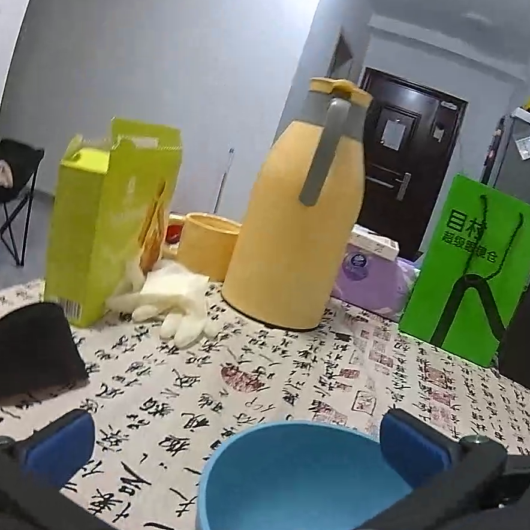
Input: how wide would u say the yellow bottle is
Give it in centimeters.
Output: 13.5
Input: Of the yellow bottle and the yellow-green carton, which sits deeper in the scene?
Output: yellow bottle
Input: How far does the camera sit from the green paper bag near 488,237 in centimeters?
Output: 62.0
